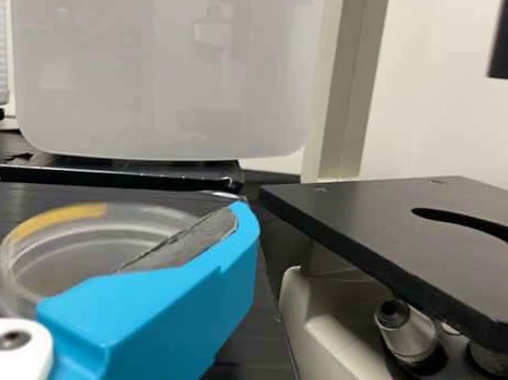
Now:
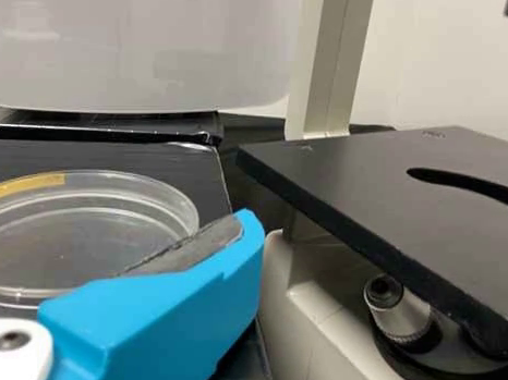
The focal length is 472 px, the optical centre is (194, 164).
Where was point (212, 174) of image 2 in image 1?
hidden
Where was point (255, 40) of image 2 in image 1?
[273, 97]
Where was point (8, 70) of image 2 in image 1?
[54, 121]
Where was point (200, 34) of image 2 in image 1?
[223, 91]
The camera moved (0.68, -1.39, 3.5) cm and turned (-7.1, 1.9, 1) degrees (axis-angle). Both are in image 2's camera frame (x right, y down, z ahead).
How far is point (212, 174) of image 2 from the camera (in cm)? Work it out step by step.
In image 1: hidden, so can't triangulate
Depth by eye: about 28.8 cm
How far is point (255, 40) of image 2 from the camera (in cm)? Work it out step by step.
In image 1: (273, 97)
Lens distortion: small
Without the rotation = (273, 97) rotated by (7.1, -1.9, -1) degrees = (257, 35)
Disparity in y = 35 - 40 = -5 px, too small to triangulate
Depth by eye: about 39.1 cm
